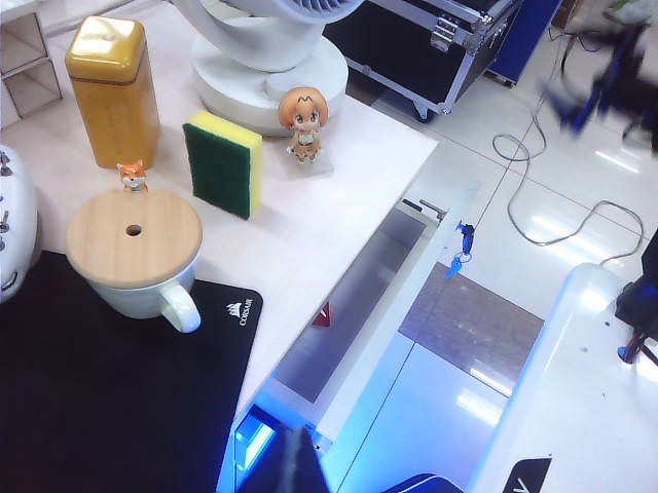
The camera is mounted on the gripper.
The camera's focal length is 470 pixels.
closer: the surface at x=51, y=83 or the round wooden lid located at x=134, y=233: the round wooden lid located at x=134, y=233
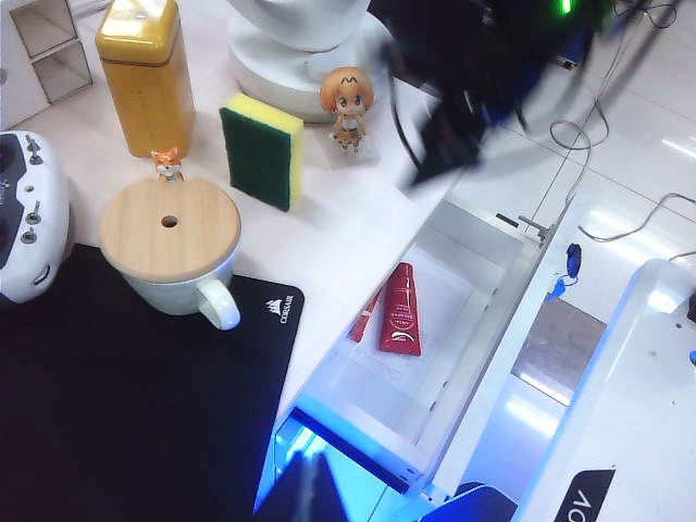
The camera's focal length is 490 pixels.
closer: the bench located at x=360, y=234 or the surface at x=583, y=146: the bench located at x=360, y=234
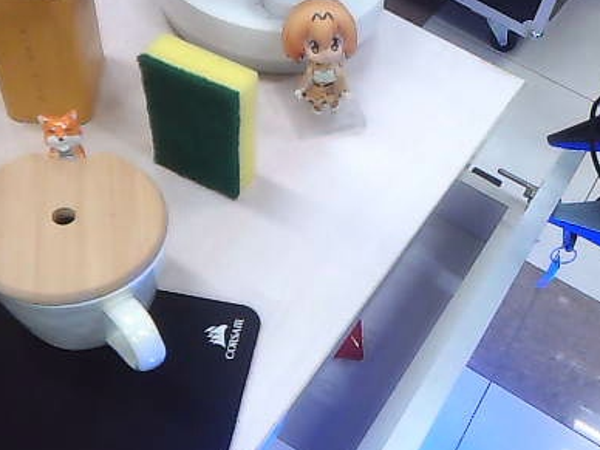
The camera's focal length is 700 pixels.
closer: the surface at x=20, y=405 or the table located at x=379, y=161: the surface at x=20, y=405
